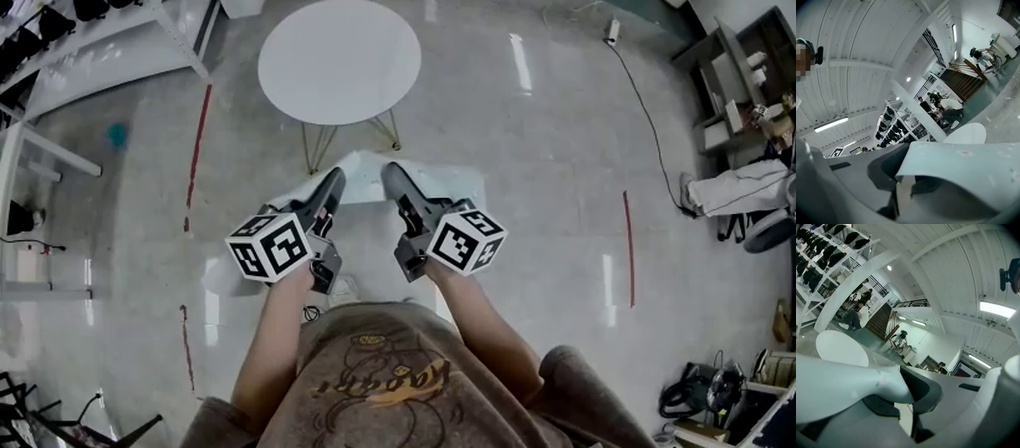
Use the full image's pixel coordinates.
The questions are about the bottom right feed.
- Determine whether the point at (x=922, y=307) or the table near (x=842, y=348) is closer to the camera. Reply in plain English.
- Of the point at (x=922, y=307) and the table near (x=842, y=348), the one in front from the camera's view is the table near (x=842, y=348).
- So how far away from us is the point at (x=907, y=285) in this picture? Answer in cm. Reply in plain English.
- In camera coordinates, the point at (x=907, y=285) has a depth of 642.2 cm.
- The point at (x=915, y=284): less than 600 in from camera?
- yes
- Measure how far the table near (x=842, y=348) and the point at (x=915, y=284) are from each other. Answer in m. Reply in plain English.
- Going straight from the table near (x=842, y=348) to the point at (x=915, y=284) covers 7.481 m.
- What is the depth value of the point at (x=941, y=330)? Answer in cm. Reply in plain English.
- The depth of the point at (x=941, y=330) is 340.6 cm.
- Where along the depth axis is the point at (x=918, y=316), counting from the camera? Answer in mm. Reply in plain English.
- The estimated depth of the point at (x=918, y=316) from the camera is 4124 mm.
